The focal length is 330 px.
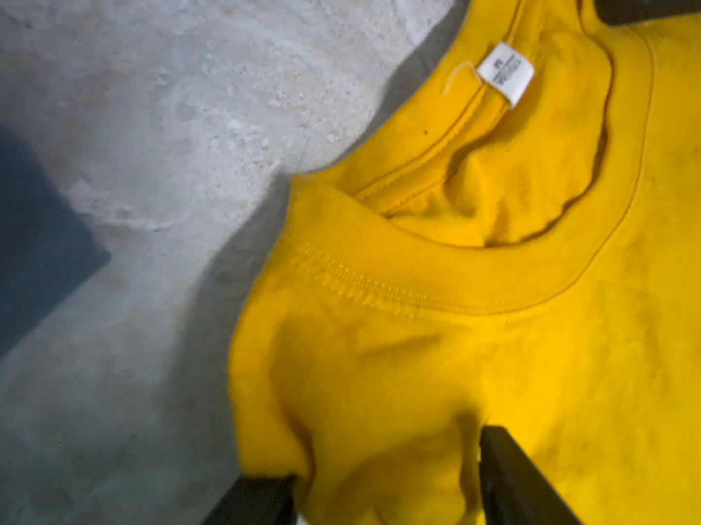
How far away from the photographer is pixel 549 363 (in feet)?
0.336

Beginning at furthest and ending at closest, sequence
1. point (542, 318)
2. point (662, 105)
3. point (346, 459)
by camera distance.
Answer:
point (662, 105) > point (542, 318) > point (346, 459)

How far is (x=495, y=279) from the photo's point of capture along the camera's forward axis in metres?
0.098

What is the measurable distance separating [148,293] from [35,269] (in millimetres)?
25

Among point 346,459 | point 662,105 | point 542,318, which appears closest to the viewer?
point 346,459

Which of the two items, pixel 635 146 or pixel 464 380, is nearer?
pixel 464 380

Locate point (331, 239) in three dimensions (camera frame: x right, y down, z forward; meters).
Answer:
(-0.005, -0.006, 0.088)

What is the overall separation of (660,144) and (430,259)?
120mm

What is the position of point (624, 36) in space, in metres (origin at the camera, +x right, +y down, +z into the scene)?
(0.113, -0.088, 0.119)

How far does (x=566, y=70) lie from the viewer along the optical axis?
0.357 feet

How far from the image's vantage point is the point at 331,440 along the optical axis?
0.079 metres

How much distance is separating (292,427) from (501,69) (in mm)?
120

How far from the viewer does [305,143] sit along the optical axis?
106 millimetres

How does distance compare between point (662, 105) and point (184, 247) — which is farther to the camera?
point (662, 105)

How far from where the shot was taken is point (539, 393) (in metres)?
0.101

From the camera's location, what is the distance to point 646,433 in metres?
0.111

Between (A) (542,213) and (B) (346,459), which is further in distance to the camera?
(A) (542,213)

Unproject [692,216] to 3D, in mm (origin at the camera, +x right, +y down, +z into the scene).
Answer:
(148, -19, 123)

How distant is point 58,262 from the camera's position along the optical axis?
0.093 metres

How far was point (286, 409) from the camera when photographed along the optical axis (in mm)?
82

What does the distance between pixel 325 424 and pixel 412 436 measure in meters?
0.022

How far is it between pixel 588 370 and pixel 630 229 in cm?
5.5
